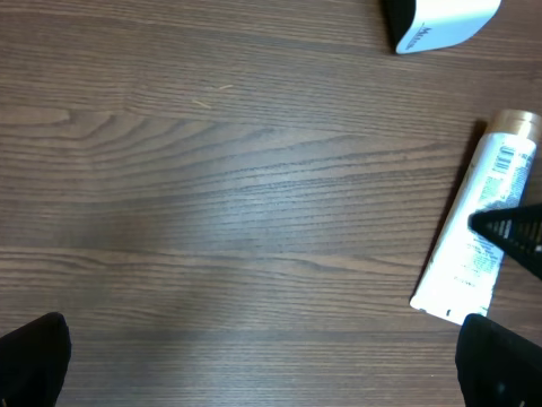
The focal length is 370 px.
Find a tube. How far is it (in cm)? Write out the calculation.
Position in the image: (453, 294)
Edge pixels: (444, 318), (532, 113)
Size in pixels = √((532 − 444)² + (318 − 113)²) = 223 px
Real size ≈ 21.4 cm
Depth = focal length × real size ÷ size in pixels = 370 × 21.4 ÷ 223 = 35.5 cm
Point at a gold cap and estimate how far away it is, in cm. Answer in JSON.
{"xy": [521, 123], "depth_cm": 34.9}
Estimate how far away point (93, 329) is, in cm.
31.7
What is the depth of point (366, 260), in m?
0.36
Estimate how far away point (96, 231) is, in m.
0.32
